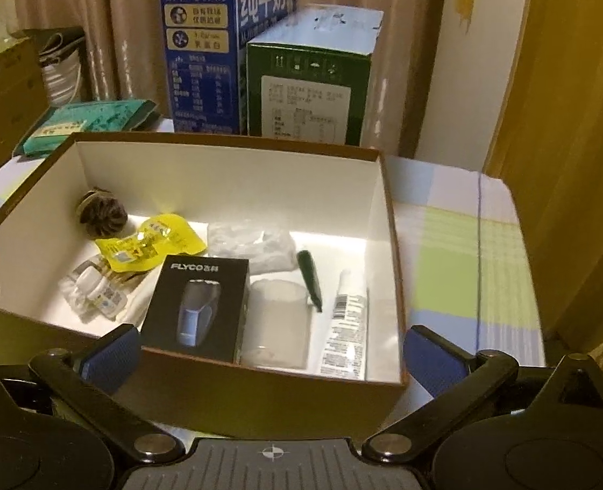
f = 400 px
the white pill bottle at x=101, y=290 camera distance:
32.2 cm
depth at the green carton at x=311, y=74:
35.9 cm
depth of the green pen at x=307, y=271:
38.5 cm
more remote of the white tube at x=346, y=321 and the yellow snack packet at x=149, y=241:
The yellow snack packet
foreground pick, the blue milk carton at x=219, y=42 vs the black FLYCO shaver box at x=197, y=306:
The black FLYCO shaver box
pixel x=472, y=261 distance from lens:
42.7 cm
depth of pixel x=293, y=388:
20.4 cm
